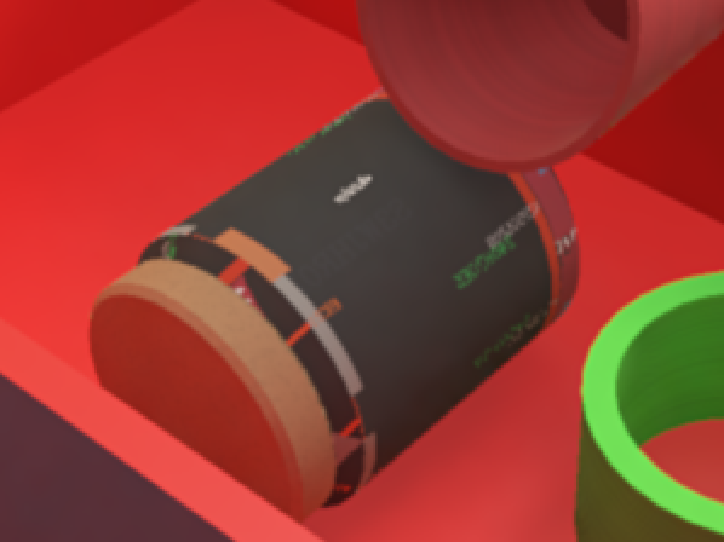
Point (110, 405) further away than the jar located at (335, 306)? Nope.
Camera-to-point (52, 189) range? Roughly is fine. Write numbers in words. Five hundred seventy-one millimetres.
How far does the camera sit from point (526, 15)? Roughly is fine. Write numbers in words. Four hundred eighty-four millimetres.
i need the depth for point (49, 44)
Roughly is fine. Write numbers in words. Six hundred six millimetres.
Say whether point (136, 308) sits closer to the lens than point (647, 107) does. Yep.
